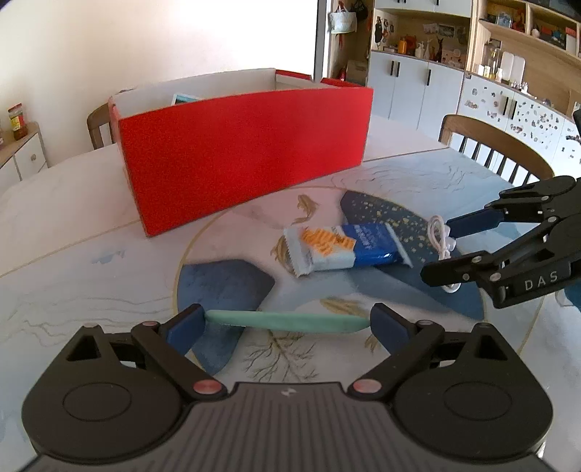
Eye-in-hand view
What distance separates point x=160, y=199 from the camera (mm)? Number only. 207
What distance is point x=277, y=207 from the camera at (mm)? Number only. 263
what is distance between point x=91, y=189 and point x=160, y=199
Report lengths in mm. Number only. 182
